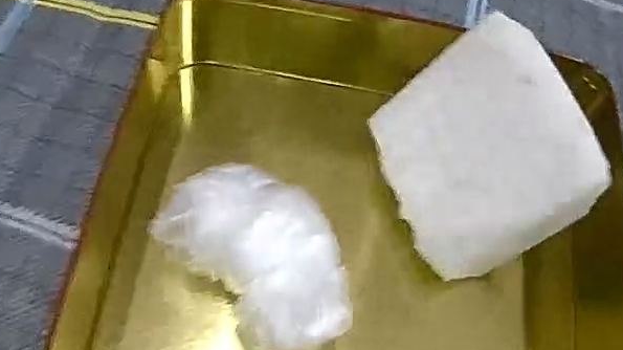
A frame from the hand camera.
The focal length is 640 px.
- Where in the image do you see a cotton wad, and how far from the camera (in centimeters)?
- column 261, row 262, 19 centimeters
